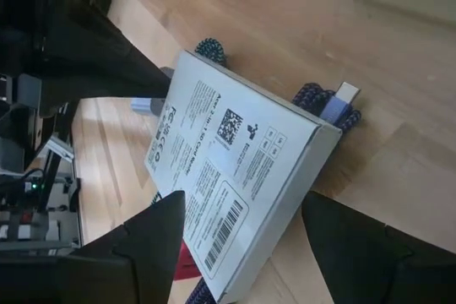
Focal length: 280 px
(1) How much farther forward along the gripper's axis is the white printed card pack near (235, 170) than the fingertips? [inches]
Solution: 0.3 inches
